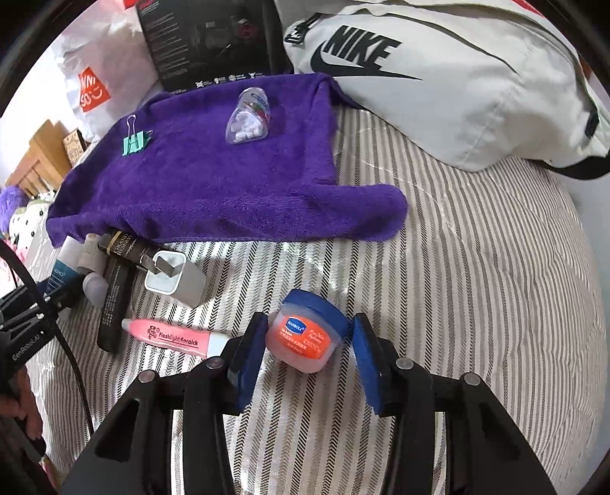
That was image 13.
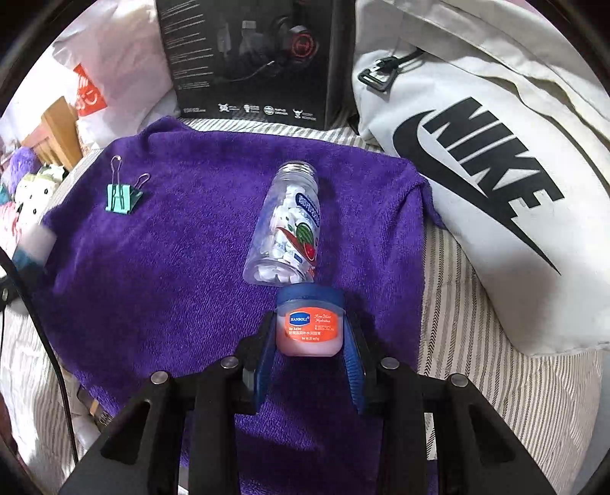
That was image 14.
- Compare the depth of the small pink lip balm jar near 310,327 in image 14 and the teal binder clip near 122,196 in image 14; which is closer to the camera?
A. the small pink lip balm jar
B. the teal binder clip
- A
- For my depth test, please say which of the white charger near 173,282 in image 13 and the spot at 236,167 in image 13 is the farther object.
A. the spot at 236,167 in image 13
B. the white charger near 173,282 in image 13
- A
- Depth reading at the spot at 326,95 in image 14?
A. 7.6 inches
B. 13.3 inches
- A
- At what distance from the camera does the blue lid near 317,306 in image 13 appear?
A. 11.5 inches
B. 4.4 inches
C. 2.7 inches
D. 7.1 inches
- B
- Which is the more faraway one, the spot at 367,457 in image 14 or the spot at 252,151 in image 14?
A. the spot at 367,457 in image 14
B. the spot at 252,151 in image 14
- B
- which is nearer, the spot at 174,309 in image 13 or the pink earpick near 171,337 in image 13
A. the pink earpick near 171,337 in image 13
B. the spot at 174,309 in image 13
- A
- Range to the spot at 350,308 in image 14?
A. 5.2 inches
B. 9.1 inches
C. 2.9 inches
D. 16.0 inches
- A
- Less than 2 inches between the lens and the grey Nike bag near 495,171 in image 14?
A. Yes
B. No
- B
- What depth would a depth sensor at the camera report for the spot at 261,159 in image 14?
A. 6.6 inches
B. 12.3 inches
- A
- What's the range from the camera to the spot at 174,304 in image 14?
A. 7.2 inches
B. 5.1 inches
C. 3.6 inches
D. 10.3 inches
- B
